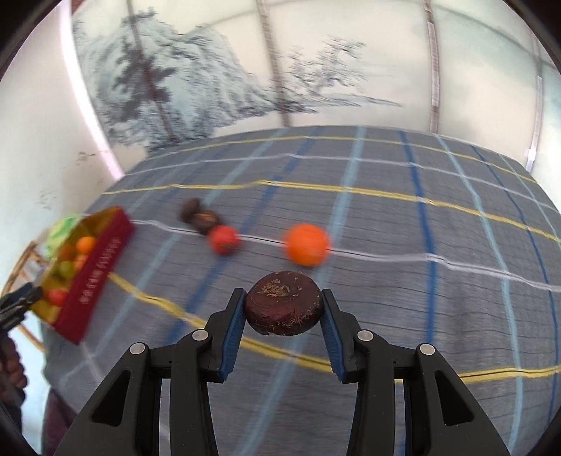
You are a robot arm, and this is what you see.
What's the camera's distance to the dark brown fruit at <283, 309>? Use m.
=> 0.098 m from the camera.
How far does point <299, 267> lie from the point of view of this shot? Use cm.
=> Depth: 20.4 cm.
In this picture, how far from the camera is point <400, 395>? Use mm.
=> About 104 mm from the camera.
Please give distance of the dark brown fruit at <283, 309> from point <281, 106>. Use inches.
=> Approximately 27.7 in.
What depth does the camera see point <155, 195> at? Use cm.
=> Depth: 39.4 cm.
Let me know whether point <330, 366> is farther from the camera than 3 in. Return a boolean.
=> True
